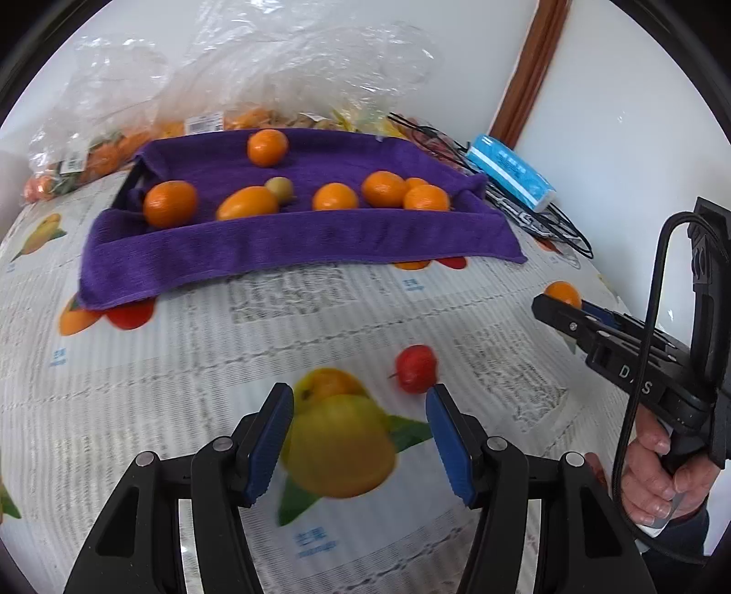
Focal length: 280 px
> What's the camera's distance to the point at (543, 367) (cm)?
17.5 centimetres
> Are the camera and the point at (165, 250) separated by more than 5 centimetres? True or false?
true
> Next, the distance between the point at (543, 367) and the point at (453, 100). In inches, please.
23.8 inches
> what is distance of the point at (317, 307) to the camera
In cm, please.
16.3 centimetres
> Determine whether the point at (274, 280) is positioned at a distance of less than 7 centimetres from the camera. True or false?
false
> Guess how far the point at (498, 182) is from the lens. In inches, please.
15.4 inches
